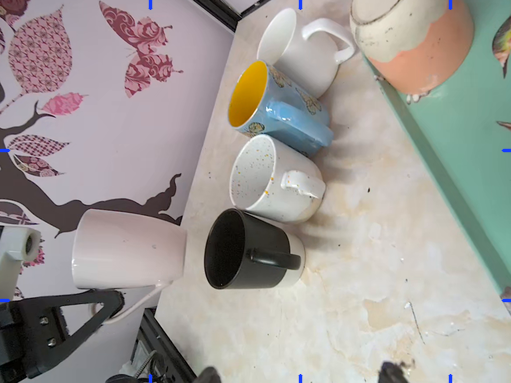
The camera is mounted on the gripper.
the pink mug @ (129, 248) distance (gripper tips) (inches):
10.6
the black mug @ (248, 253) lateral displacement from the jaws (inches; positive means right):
-1.9
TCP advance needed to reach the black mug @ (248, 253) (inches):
7.8
